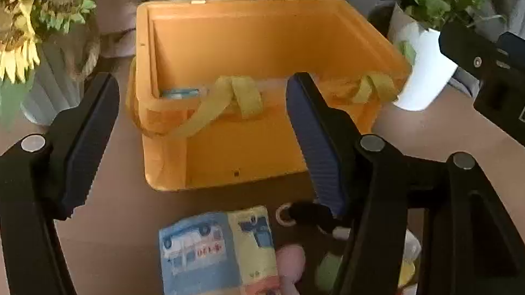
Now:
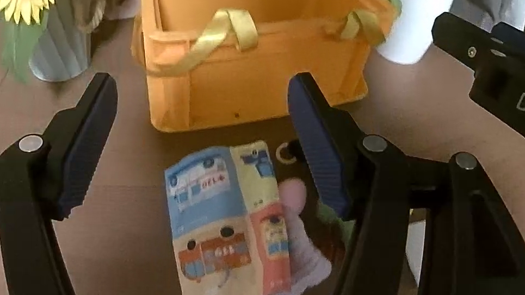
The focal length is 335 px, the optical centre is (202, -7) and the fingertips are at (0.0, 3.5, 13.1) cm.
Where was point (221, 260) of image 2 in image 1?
out of view
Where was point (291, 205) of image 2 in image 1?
[288, 273]
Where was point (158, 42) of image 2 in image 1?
[153, 111]
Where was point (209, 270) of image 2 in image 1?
out of view
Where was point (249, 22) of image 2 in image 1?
[255, 92]
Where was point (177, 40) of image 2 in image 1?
[173, 110]
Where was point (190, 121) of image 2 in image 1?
[186, 180]
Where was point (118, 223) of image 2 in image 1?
[110, 284]
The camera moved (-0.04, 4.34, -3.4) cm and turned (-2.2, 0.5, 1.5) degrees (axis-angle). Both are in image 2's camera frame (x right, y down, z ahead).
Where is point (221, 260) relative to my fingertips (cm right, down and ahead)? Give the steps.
Match in image 1: out of view, so can't triangulate
Estimated depth ≈ 20.0 cm
Right of the camera ≈ 1.5 cm
Down from the camera ≈ 20.9 cm
From the fingertips = (right, down, depth) - fingertips = (1.5, 20.9, 20.0) - (0.0, 3.5, 13.1) = (1.5, 17.4, 6.9) cm
Between the fingers? no
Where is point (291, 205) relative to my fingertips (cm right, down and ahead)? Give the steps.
Match in image 1: (288, 273)
Lens distortion: too large to triangulate
Estimated depth ≈ 24.7 cm
Right of the camera ≈ 7.9 cm
Down from the camera ≈ 18.9 cm
From the fingertips = (right, down, depth) - fingertips = (7.9, 18.9, 24.7) - (0.0, 3.5, 13.1) = (7.9, 15.4, 11.6) cm
Between the fingers? no
